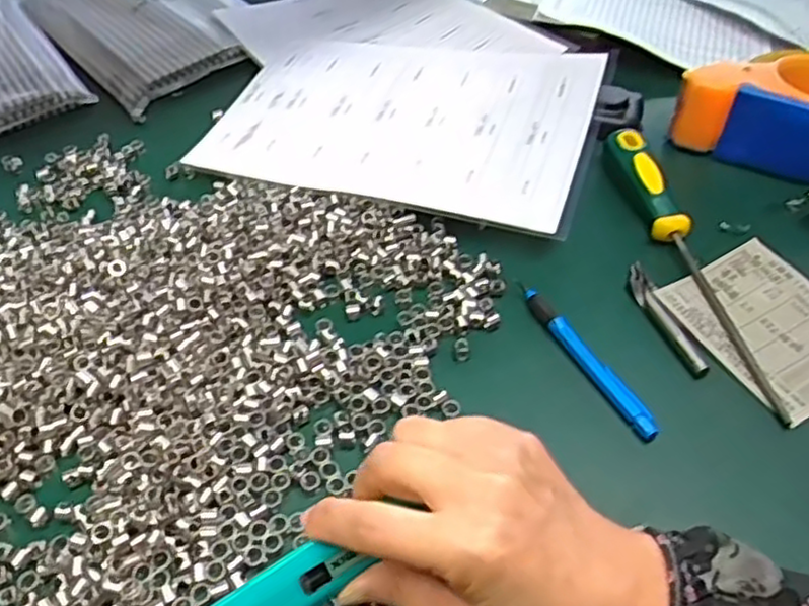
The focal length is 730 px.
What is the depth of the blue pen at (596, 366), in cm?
42.7
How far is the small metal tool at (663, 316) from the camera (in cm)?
44.9
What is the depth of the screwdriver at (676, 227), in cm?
47.1
